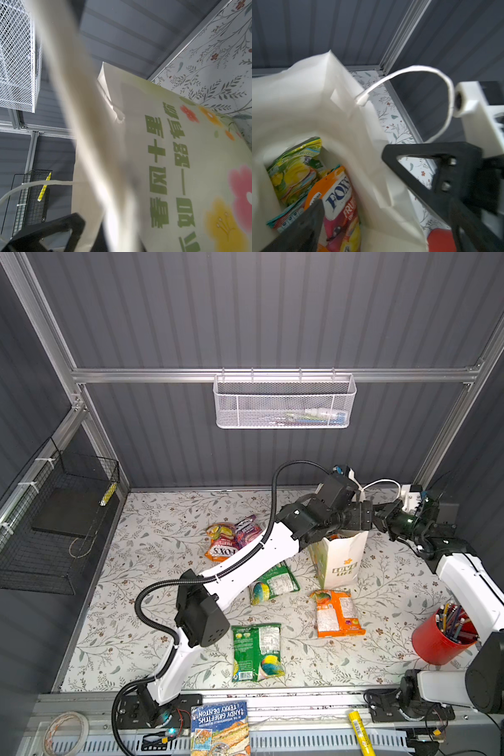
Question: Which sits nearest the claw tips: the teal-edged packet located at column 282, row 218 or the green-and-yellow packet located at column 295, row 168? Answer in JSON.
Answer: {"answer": "teal-edged packet"}

